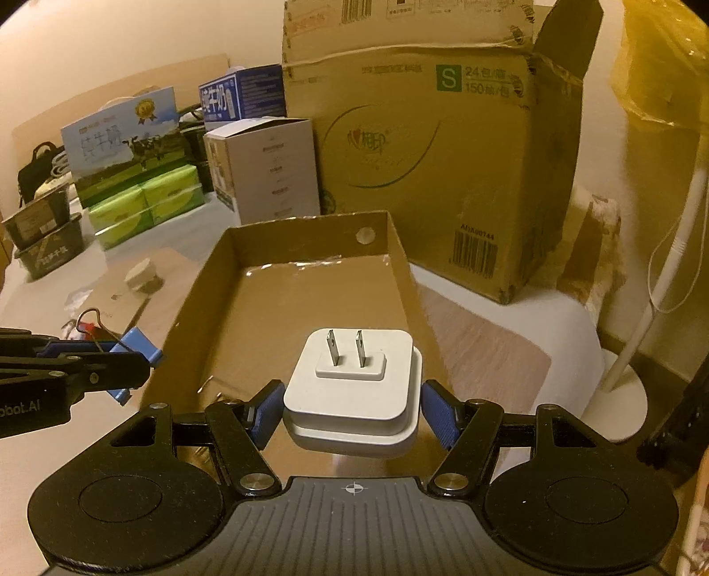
Work out how far the spot at pixel (x=353, y=398) is from the camera's viewpoint. Use centimeters.
roughly 11.8cm
Work out how far the spot at pixel (x=514, y=394) is from the camera's viewpoint. Use centimeters.
roughly 25.7cm
Work out how far the spot at pixel (x=333, y=99) is from the camera's viewpoint. Use centimeters.
roughly 37.7cm
Work out how far the spot at pixel (x=346, y=145) is from the camera's viewpoint. Use centimeters.
roughly 40.4cm
Work out how far the spot at pixel (x=512, y=44) is from the camera's viewpoint. Use centimeters.
roughly 19.2cm
